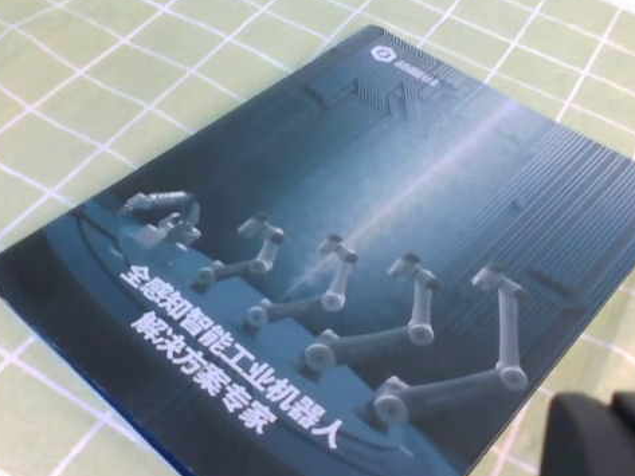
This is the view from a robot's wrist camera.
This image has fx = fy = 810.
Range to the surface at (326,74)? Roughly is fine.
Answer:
Roughly 47cm.
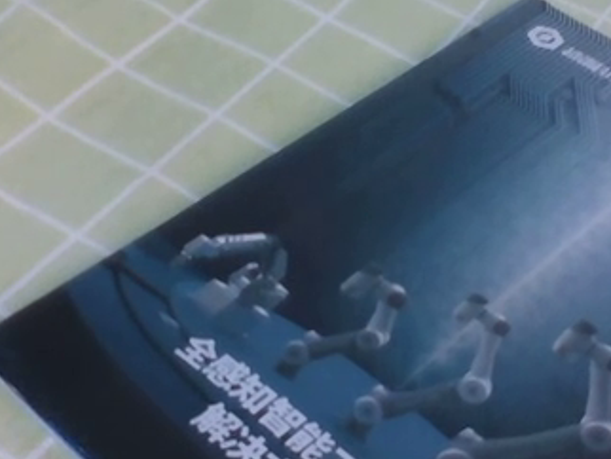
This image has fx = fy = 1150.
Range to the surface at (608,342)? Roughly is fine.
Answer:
Roughly 38cm.
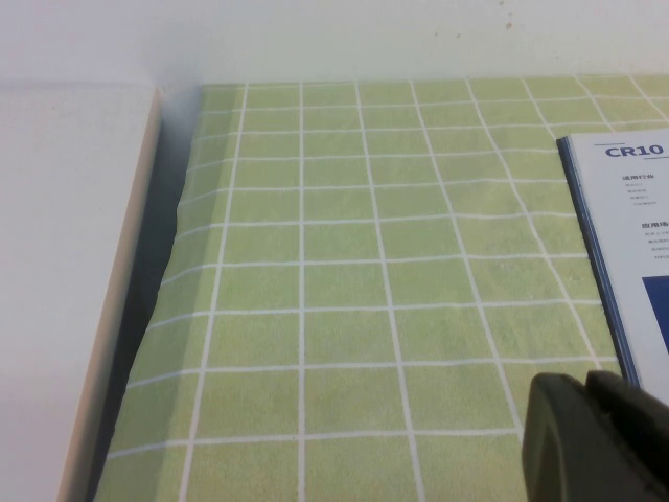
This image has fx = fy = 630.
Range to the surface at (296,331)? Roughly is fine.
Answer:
Roughly 35cm.
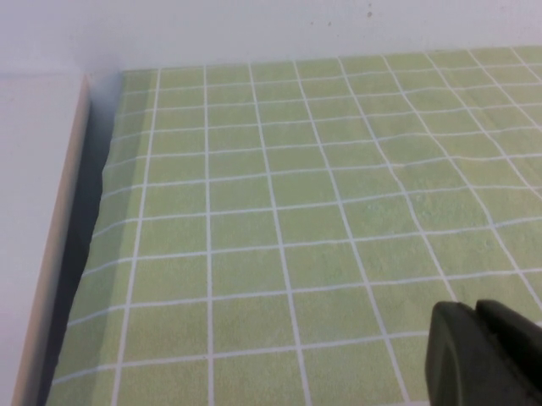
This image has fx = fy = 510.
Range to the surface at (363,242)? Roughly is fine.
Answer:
Roughly 36cm.
